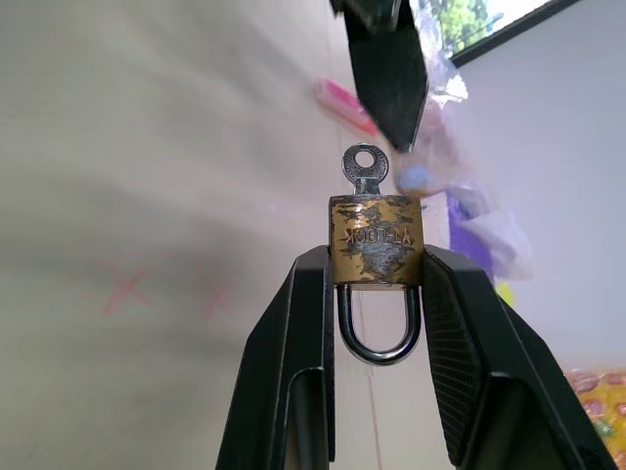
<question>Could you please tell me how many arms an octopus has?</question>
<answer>An octopus has eight arms.</answer>
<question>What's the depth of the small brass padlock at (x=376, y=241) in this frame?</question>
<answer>3.8 in.</answer>
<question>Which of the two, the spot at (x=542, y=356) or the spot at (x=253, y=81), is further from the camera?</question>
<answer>The spot at (x=253, y=81), by depth.</answer>
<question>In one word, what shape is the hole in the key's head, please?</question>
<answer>Round</answer>
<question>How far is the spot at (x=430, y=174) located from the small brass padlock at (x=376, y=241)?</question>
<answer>Around 17.0 in, point to point.</answer>
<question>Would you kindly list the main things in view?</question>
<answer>Padlock, key, gripper jaws, pale table, plastic bags</answer>
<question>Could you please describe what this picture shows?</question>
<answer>A robot gripper's dark jaws hold a worn padlock with a key in it above a pale surface, with plastic bags and other items in the background.</answer>
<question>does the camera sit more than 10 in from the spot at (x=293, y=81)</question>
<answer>Yes</answer>
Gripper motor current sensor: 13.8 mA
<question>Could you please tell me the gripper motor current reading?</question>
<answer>13.8 mA</answer>
